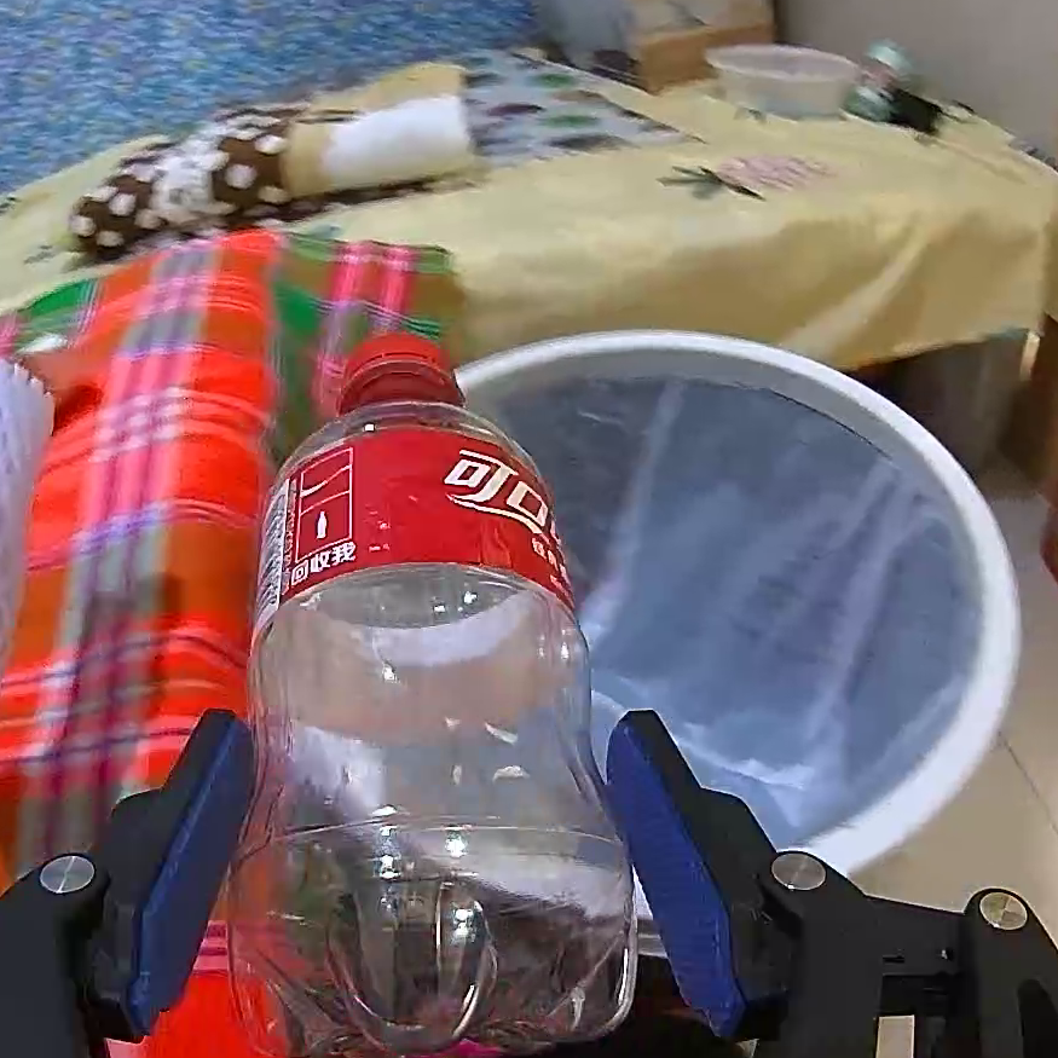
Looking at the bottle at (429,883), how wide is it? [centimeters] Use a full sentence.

The bottle at (429,883) has a width of 5.2 cm.

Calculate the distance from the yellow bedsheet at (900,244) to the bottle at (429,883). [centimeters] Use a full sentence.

Between the yellow bedsheet at (900,244) and the bottle at (429,883), the distance is 74.4 cm.

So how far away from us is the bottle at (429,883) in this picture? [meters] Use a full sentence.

The z-distance from the camera to the bottle at (429,883) is 0.088 m.

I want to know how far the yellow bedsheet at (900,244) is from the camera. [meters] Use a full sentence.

The yellow bedsheet at (900,244) has a depth from the camera of 0.567 m.

